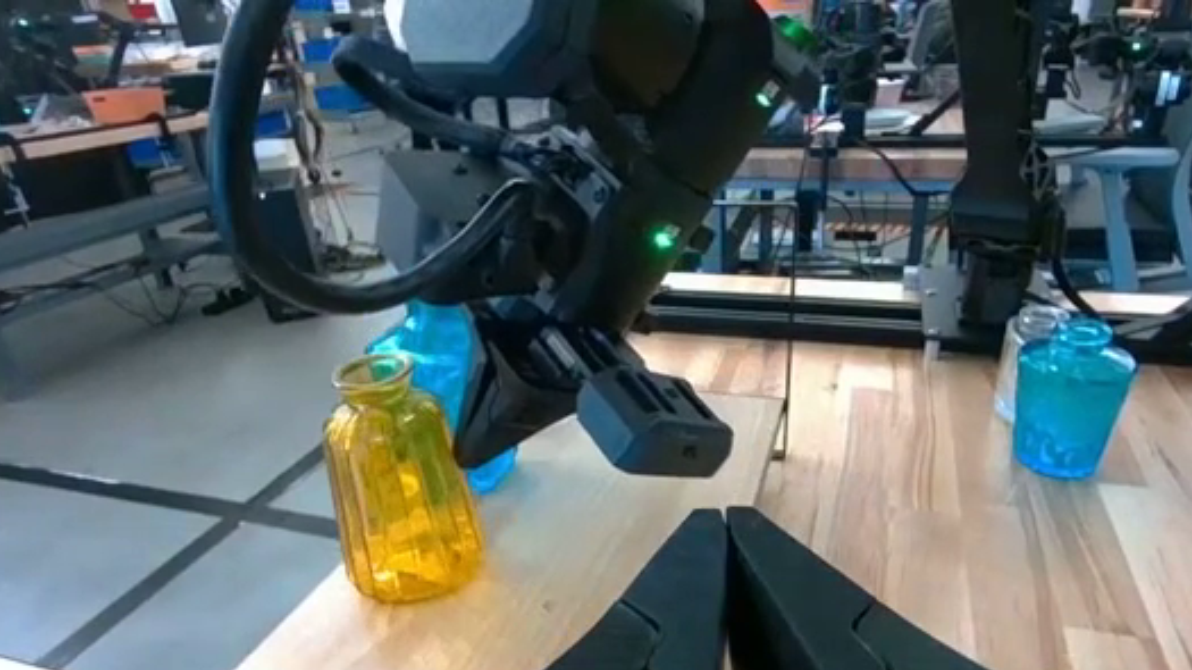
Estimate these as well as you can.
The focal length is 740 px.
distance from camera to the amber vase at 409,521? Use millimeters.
337 mm.

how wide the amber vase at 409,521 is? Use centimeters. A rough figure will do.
5 cm.

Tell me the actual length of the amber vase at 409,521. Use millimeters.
116 mm.

